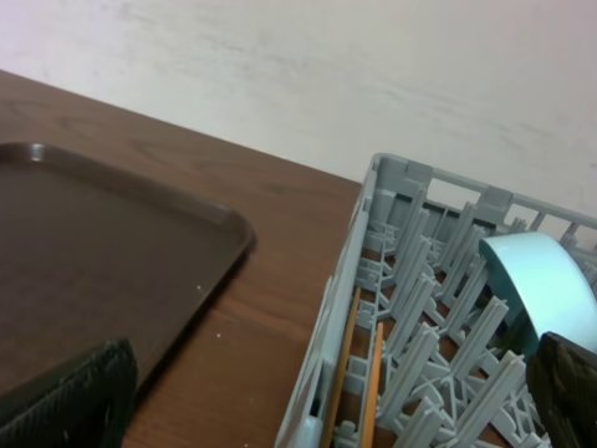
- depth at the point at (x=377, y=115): 55.8cm
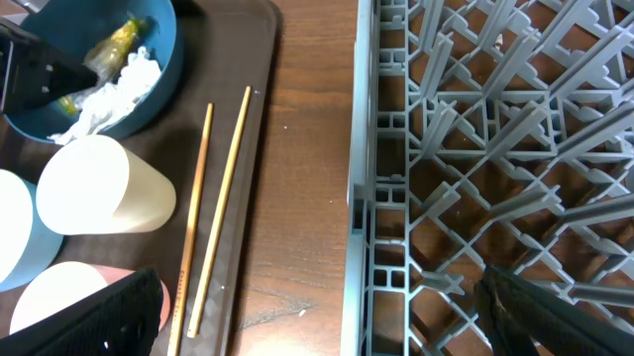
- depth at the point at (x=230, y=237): 29.7cm
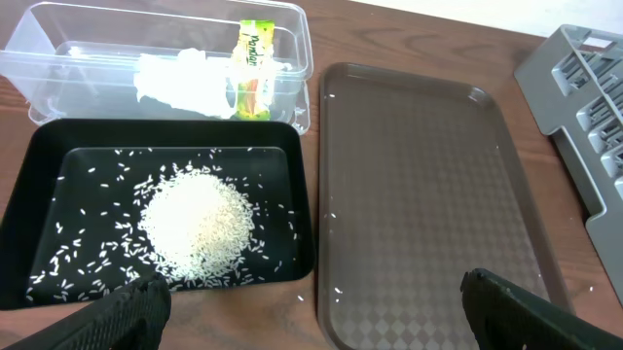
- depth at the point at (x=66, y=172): 33.9cm
